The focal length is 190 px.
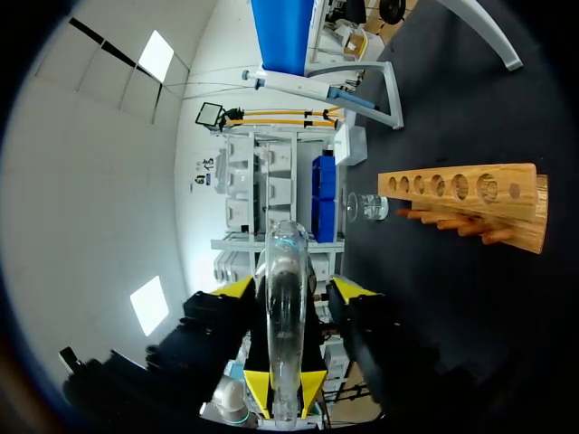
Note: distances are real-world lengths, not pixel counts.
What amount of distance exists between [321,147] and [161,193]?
2162mm

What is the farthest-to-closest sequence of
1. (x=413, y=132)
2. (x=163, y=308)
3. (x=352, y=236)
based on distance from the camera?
(x=163, y=308)
(x=352, y=236)
(x=413, y=132)

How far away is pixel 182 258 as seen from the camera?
97.17 inches

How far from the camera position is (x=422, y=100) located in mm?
225

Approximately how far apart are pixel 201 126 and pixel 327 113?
1.704 metres

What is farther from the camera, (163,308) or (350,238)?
(163,308)

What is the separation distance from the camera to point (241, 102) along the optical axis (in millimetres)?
2204

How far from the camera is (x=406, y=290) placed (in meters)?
0.295

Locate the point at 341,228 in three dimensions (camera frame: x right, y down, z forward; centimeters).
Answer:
(58.3, 20.5, 226.0)

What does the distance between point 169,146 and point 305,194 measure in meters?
1.988

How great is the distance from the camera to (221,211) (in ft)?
7.827

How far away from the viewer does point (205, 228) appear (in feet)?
7.917

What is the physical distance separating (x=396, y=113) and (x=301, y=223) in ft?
7.017

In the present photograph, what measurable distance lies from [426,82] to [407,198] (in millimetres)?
213

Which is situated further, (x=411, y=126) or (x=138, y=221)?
(x=138, y=221)

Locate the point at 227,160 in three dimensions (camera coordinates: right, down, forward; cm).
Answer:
(-66.3, -51.3, 179.8)

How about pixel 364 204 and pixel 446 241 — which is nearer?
pixel 446 241

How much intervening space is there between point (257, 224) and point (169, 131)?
1793 millimetres

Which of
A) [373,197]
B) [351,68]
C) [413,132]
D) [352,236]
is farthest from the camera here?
[352,236]

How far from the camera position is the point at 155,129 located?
1733 mm

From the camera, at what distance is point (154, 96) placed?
1.535 meters

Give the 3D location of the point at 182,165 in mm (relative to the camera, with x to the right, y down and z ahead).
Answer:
(-1557, -650, 2298)

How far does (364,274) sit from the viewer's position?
52.3 cm
